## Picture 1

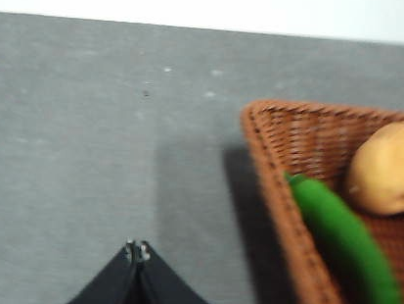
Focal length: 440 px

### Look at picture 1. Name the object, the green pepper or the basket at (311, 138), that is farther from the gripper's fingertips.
the basket

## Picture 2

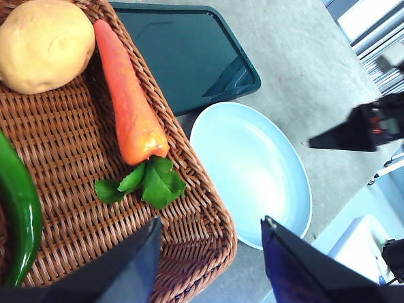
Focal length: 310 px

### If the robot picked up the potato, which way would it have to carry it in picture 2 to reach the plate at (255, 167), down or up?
down

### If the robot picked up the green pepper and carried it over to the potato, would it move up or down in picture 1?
up

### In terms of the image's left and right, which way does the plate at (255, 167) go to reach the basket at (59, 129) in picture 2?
left

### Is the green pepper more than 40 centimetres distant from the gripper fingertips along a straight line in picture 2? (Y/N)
N

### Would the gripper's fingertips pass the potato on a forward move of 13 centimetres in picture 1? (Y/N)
N

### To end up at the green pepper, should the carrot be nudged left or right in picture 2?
left

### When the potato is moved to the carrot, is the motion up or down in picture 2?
down

